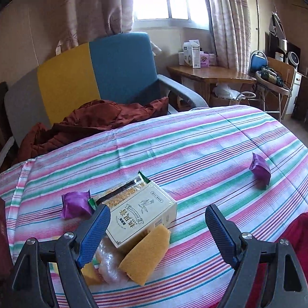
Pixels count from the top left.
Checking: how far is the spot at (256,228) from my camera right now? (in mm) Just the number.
165
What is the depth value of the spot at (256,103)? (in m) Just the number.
1.269
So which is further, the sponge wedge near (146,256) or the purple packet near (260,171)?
purple packet
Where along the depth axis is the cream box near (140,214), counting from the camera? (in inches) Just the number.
6.6
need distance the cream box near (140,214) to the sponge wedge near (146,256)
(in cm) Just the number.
5.5
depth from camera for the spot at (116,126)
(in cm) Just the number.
43.1
